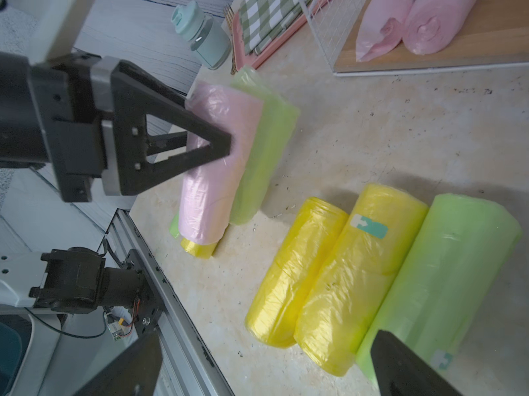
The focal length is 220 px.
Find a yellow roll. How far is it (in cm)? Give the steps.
Pixel: (363, 261)
Edge pixels: (314, 361), (399, 190)
Size in the image = √((399 − 314)² + (361 − 190)²) = 191 px
True size ≈ 13.4 cm
Distance = focal length × true size / size in the image = 220 × 13.4 / 191 = 15.4 cm
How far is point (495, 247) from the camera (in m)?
0.127
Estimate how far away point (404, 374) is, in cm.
7.1
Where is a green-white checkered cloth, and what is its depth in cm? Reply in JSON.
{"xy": [262, 14], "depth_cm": 42.8}
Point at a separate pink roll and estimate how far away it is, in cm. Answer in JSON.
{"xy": [227, 108], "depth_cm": 15.4}
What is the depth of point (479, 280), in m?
0.128
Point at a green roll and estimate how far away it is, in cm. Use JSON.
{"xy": [469, 234], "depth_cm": 13.1}
